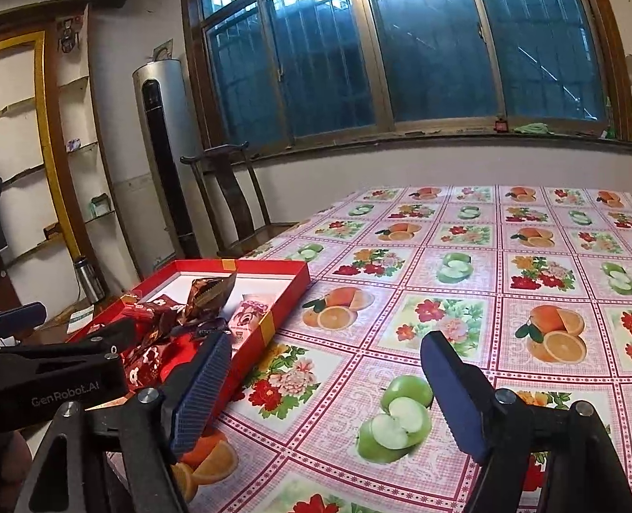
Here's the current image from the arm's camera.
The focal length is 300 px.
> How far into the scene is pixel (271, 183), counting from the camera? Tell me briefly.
Looking through the camera, pixel (271, 183) is about 1.90 metres away.
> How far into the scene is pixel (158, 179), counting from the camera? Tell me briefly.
Looking through the camera, pixel (158, 179) is about 1.76 metres away.
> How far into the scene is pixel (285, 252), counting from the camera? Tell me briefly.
Looking through the camera, pixel (285, 252) is about 0.53 metres away.
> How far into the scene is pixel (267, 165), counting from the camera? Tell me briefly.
Looking through the camera, pixel (267, 165) is about 1.87 metres away.
